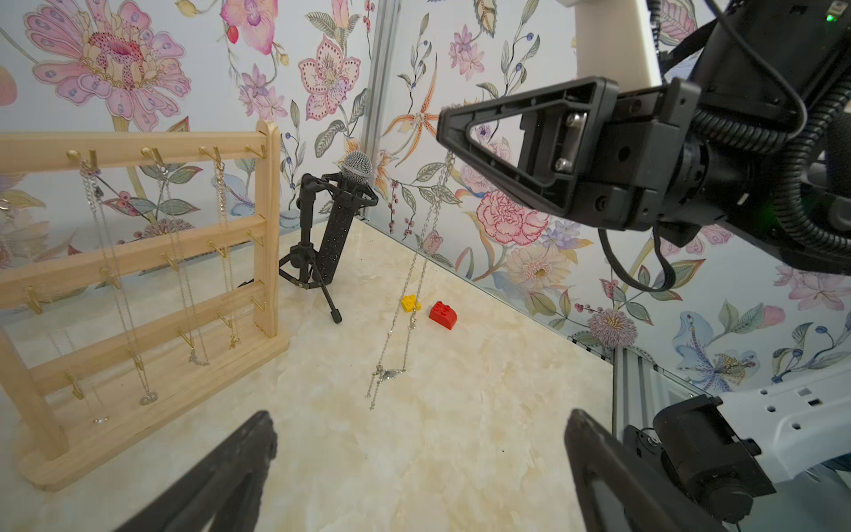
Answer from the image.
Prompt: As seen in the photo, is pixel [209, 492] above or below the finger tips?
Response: below

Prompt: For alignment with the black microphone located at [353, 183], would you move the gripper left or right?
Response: left

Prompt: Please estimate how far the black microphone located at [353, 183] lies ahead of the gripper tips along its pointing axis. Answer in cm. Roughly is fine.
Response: 42 cm

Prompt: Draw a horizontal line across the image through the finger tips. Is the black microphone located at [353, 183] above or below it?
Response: above

